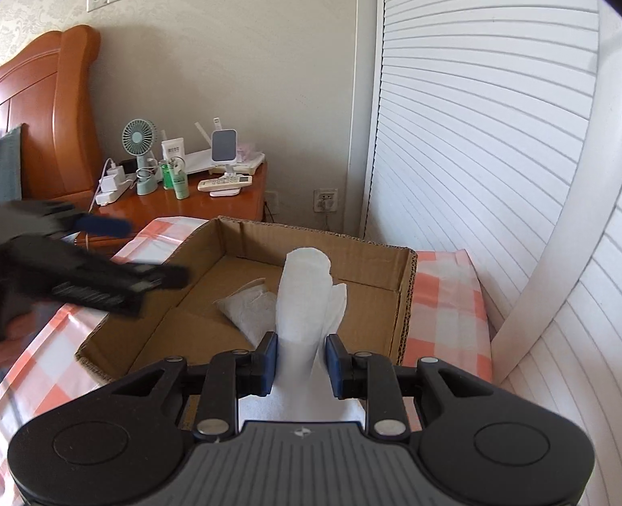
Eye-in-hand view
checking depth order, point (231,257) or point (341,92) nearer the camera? point (231,257)
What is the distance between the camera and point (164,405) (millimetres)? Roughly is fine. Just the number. 60
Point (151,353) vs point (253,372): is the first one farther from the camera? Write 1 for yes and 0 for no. 1
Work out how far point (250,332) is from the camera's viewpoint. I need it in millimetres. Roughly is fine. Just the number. 277
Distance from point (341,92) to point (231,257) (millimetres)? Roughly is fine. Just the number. 680
